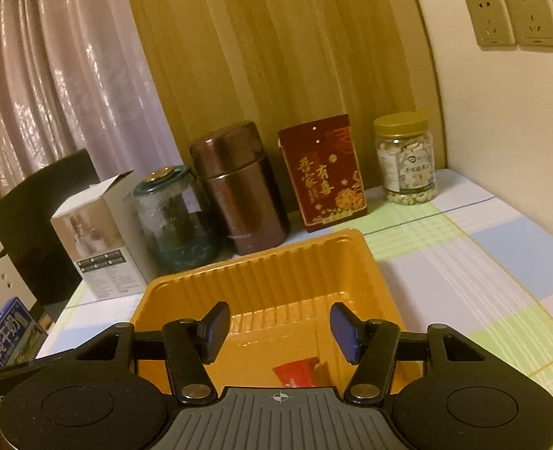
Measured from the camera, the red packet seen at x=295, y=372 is 0.220 meters away.
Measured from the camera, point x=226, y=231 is 0.458 meters away.
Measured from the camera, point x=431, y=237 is 0.356 meters away.
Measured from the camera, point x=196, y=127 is 0.468 meters away.
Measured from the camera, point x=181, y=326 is 0.091 meters away.
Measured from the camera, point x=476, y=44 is 0.295 meters away.
